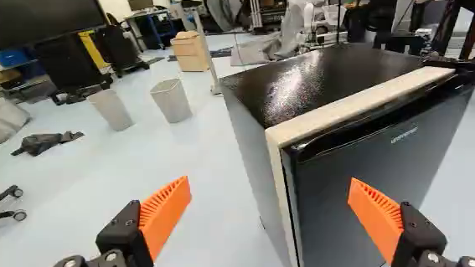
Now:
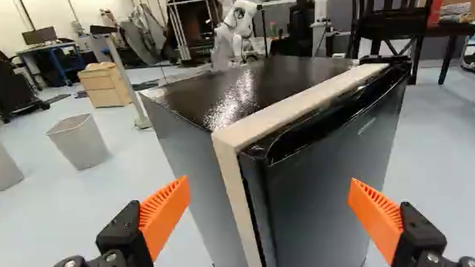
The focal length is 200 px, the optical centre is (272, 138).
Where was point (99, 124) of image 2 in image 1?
[185, 87]
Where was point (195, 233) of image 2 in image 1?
[249, 189]
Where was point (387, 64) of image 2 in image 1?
[451, 71]
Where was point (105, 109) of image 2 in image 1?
[190, 73]
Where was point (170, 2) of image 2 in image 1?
out of view
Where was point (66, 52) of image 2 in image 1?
[161, 18]
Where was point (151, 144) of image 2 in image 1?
[221, 108]
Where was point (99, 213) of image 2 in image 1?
[183, 159]
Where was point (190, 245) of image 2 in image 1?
[245, 198]
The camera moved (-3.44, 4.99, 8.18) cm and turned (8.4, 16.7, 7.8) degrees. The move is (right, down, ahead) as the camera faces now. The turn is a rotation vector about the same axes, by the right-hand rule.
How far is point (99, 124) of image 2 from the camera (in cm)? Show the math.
Same point in image 1: (185, 87)
Lens distortion: small
Corrected for the turn = (185, 87) rotated by (-8.4, -16.7, -7.8) degrees = (101, 129)
Shift in y = 129 − 124 = 5 px, too small to triangulate
Estimated depth ≈ 259.5 cm
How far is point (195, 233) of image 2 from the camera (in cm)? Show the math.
Same point in image 1: (249, 189)
Lens distortion: small
Corrected for the turn = (249, 189) rotated by (-8.4, -16.7, -7.8) degrees = (194, 235)
Shift in y = 235 − 233 = 2 px, too small to triangulate
Estimated depth ≈ 107.3 cm
